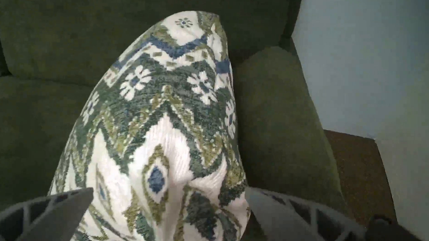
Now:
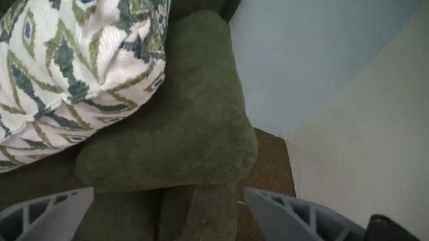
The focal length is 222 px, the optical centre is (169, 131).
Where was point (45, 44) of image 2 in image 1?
[124, 214]
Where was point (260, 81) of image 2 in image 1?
[336, 84]
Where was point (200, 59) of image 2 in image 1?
[277, 134]
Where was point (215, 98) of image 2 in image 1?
[305, 193]
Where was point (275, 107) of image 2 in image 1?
[358, 109]
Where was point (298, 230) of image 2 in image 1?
on the gripper
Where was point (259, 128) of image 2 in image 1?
[345, 132]
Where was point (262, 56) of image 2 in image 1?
[334, 58]
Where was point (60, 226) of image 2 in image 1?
on the gripper
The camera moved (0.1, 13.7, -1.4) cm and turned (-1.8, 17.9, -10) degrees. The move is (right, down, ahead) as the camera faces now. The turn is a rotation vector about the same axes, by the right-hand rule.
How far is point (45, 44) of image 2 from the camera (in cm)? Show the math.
Same point in image 1: (124, 214)
Lens distortion: too large to triangulate
Depth: about 18.8 cm
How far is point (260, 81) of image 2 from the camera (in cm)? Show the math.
Same point in image 1: (336, 84)
Lens distortion: too large to triangulate
Depth: about 123.3 cm
